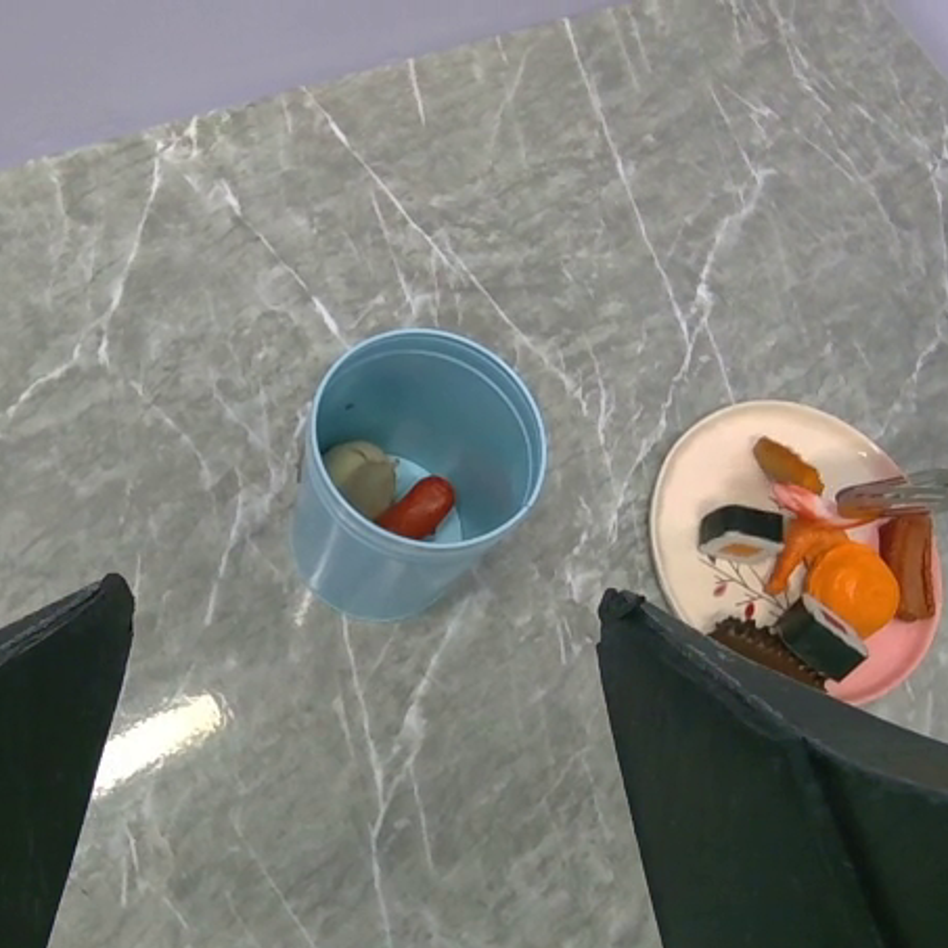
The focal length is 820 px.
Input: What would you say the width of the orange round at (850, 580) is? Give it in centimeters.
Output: 5.4 centimeters
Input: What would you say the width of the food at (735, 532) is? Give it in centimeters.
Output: 4.9 centimeters
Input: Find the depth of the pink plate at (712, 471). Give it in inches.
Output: 21.7 inches
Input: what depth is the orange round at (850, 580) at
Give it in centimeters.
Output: 50.5 centimeters
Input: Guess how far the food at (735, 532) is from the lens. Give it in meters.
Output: 0.496 meters
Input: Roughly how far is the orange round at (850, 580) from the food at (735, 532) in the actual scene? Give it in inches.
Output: 3.2 inches
